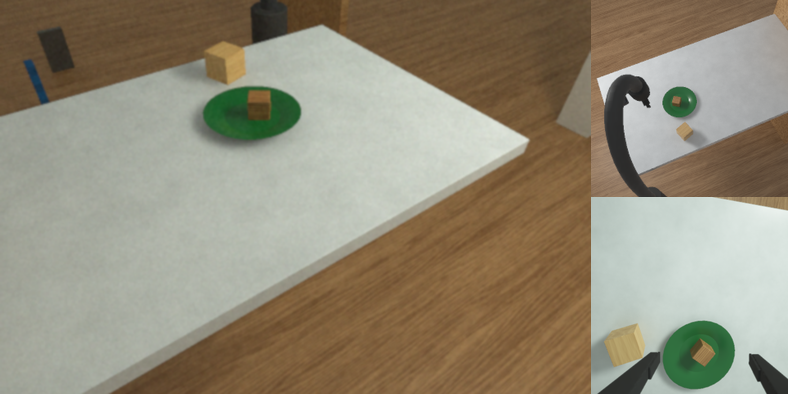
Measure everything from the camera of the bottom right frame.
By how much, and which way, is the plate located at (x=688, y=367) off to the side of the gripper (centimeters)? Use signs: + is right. -3.9
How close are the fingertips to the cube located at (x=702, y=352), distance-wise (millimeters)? 267
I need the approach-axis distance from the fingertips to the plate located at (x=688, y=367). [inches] 11.1
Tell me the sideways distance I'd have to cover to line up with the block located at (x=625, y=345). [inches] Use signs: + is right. -5.8
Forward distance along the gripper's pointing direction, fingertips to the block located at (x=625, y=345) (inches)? 7.8
